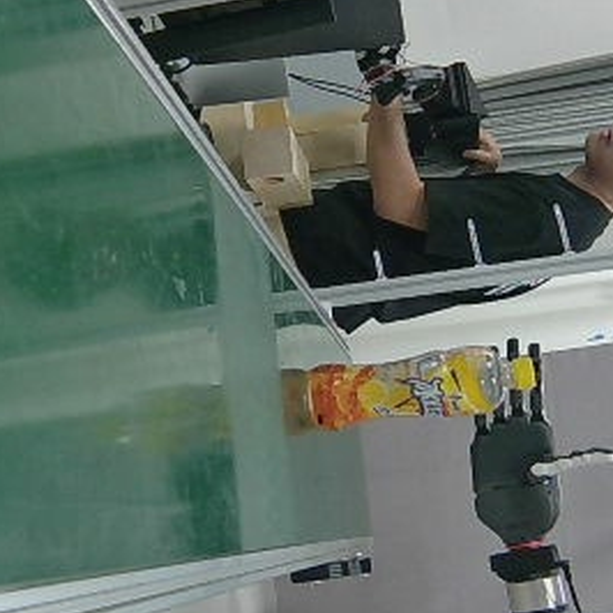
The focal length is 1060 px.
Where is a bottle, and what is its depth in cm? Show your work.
Position in the image: (381, 397)
Opposite edges: (417, 358), (423, 415)
Span in the image = √((423 - 417)² + (415 - 358)²) = 57 px
Real span ≈ 6.3 cm
Depth = focal length × real span / span in the image = 1060 × 6.3 / 57 = 117.2 cm
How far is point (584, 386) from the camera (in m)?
1.718
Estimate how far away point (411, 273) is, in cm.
206.2
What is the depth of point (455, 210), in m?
2.041
